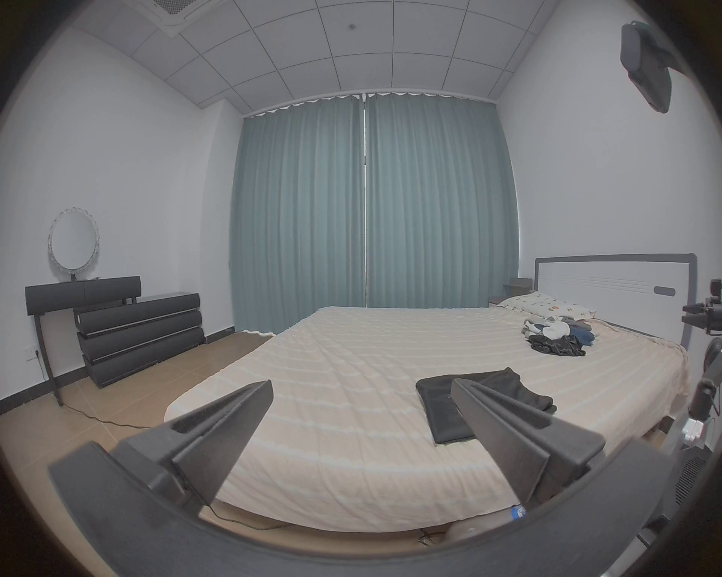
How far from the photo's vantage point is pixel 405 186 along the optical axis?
1.805 m

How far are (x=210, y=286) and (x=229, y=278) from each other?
314 mm

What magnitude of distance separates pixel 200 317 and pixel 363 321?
5.638 ft

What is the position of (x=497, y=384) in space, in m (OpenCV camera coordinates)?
(0.374, 0.260, 0.431)

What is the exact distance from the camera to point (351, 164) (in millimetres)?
1829

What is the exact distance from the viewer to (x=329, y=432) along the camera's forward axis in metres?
0.329

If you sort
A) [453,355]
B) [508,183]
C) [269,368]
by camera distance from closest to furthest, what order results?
1. [269,368]
2. [453,355]
3. [508,183]

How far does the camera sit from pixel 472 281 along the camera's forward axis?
183.9 cm

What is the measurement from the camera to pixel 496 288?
6.061 feet

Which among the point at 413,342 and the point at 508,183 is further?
the point at 508,183

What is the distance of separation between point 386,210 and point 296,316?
57.66 inches

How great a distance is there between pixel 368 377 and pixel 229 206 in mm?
2463

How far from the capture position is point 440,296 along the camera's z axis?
1886mm

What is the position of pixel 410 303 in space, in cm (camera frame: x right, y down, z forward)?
(50.8, 15.2, 192.9)

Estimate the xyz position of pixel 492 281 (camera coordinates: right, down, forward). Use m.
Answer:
(1.408, -0.072, 1.831)

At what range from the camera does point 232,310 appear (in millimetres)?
2123

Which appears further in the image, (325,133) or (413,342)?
(325,133)

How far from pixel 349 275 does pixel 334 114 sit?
1906 mm

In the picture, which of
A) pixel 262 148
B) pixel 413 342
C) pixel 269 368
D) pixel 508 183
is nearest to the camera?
pixel 269 368

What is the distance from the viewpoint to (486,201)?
1.727m

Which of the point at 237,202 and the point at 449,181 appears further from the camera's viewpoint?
the point at 237,202

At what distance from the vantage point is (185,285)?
1599 millimetres

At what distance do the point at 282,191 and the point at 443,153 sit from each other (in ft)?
5.841
